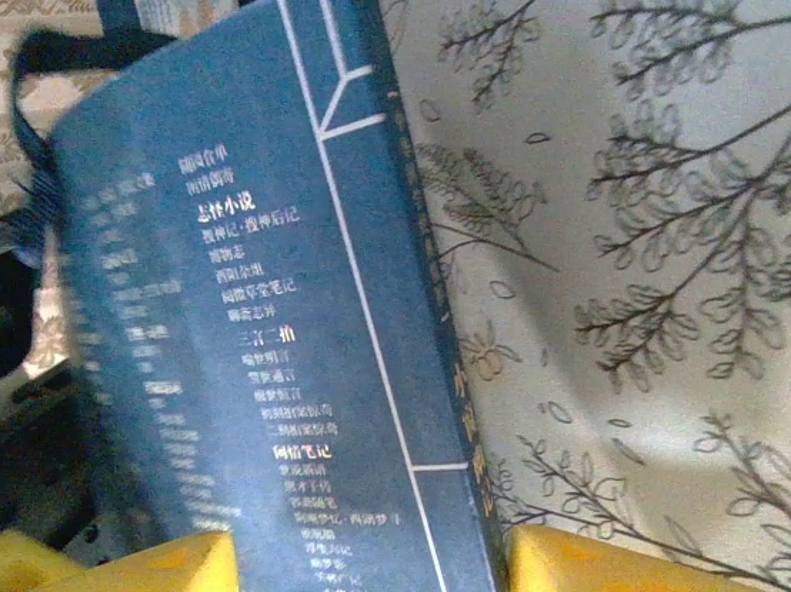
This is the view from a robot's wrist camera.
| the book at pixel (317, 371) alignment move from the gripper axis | left by 0.009 meters; up by 0.029 meters |
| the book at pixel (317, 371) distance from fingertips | 0.032 meters |
